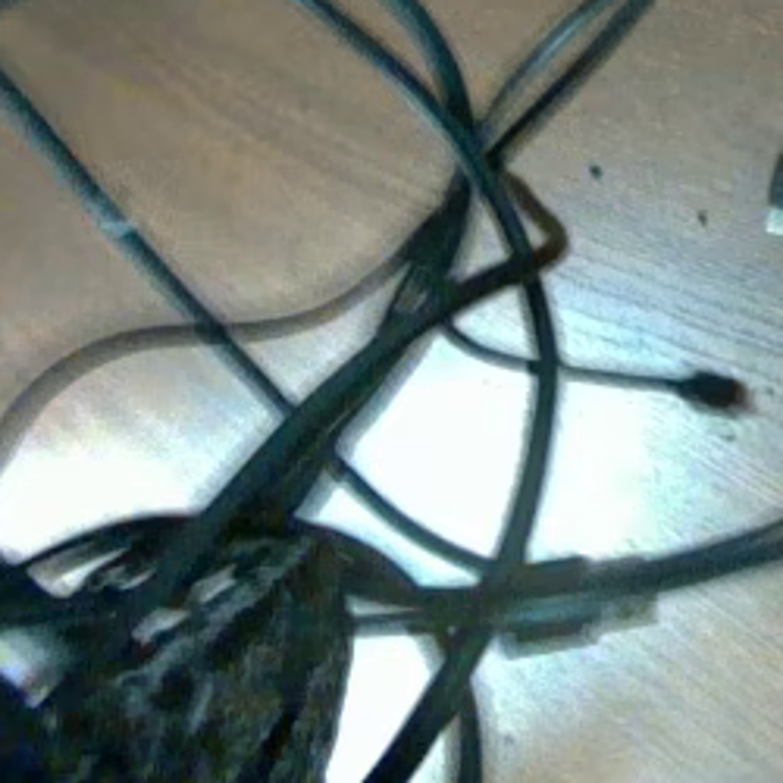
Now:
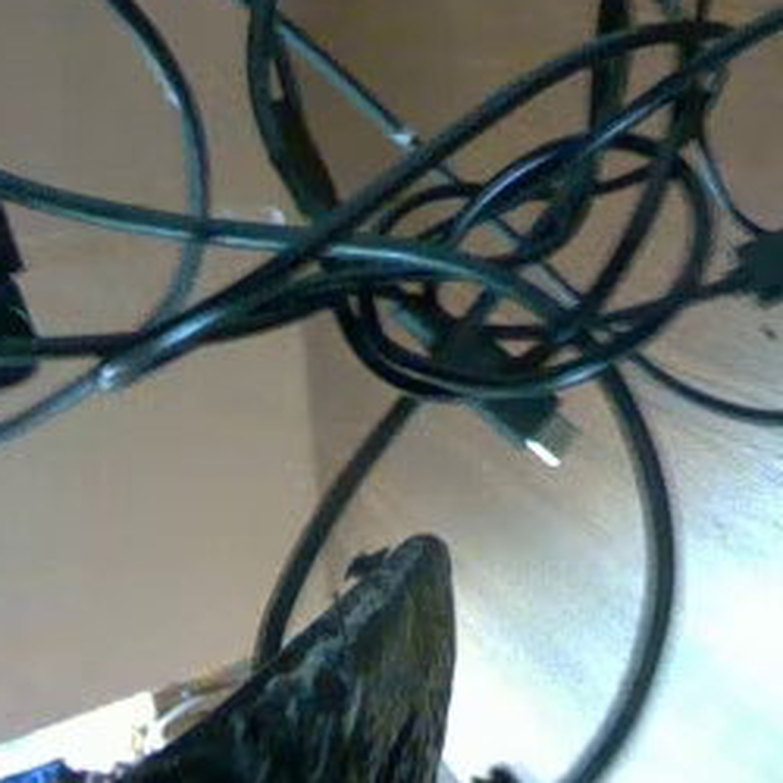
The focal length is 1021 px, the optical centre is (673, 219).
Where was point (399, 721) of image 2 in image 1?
on the gripper
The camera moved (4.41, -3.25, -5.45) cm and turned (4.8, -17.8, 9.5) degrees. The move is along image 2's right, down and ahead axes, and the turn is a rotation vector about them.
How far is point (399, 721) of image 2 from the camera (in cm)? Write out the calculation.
In image 1: it moves with the camera, so can't triangulate
Depth ≈ 7.7 cm
